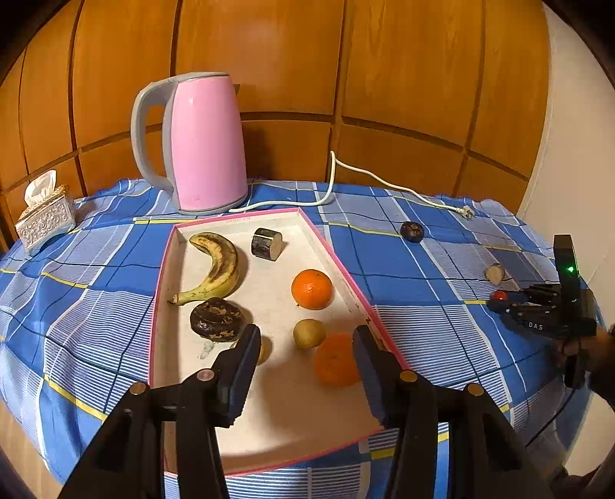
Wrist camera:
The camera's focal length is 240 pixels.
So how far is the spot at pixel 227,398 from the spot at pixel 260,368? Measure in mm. 118 millimeters
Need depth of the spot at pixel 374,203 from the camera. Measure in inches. 18.4 inches
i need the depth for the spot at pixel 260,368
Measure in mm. 180 millimeters
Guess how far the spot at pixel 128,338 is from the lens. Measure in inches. 7.2 inches
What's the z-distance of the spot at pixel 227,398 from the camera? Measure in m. 0.069 meters
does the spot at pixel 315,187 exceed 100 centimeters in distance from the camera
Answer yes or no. No
